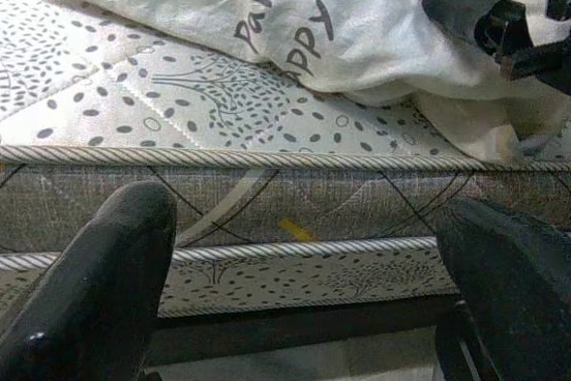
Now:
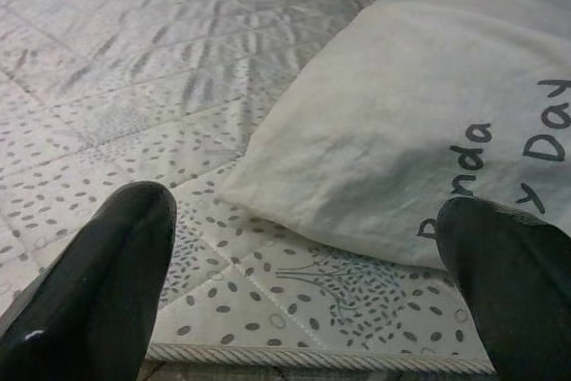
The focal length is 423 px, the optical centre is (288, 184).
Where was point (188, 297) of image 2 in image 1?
[50, 101]
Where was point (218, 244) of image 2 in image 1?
[87, 49]
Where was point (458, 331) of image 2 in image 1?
[337, 134]
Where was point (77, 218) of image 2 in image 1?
out of view
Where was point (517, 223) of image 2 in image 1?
on the gripper
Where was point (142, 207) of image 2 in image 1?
on the gripper
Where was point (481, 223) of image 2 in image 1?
on the gripper
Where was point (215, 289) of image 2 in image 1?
[82, 93]
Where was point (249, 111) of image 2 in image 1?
out of view
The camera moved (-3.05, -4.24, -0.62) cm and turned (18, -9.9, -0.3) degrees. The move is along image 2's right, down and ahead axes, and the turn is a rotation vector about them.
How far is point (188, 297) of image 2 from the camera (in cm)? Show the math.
Same point in image 1: (50, 101)
Lens distortion: small
Without the rotation = (50, 101) rotated by (-18, 9.9, 0.3) degrees = (141, 236)
Disparity in y = 236 − 297 = -61 px
Pixels from centre = 236 − 184 = 52 px
Depth = (focal length × move down − pixels from centre × move ahead) ÷ disparity = (423 × (-4.24) − 52 × (-0.62)) ÷ (-61) = (-1793.52 − (-32.24)) ÷ (-61) = -1761.28 ÷ (-61) = 28.9 cm
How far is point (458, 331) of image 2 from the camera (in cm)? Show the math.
Same point in image 1: (337, 134)
Lens distortion: small
Without the rotation = (337, 134) rotated by (-18, 9.9, 0.3) degrees = (415, 270)
Disparity in y = 270 − 331 = -61 px
Pixels from centre = 270 − 184 = 86 px
Depth = (focal length × move down − pixels from centre × move ahead) ÷ disparity = (423 × (-4.24) − 86 × (-0.62)) ÷ (-61) = (-1793.52 − (-53.32)) ÷ (-61) = -1740.2 ÷ (-61) = 28.5 cm
